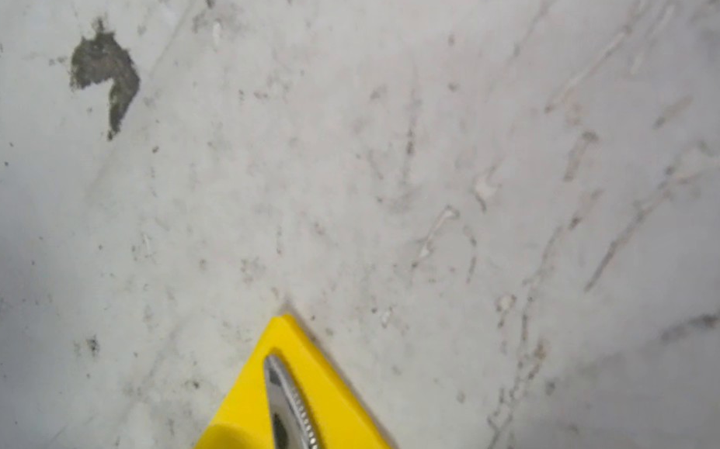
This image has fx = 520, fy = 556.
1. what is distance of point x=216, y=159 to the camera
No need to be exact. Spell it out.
one hundred twenty-five millimetres
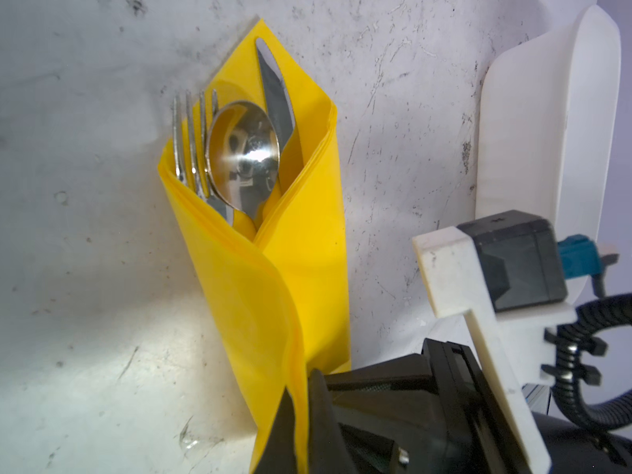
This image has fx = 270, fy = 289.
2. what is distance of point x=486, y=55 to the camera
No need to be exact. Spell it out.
two hundred forty-nine millimetres
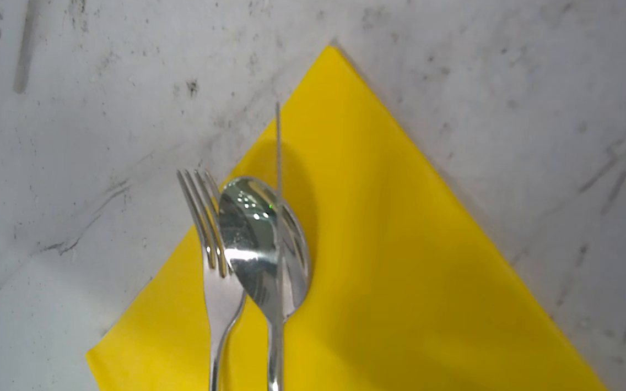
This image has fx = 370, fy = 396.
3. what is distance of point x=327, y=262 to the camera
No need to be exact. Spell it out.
one hundred fifteen millimetres
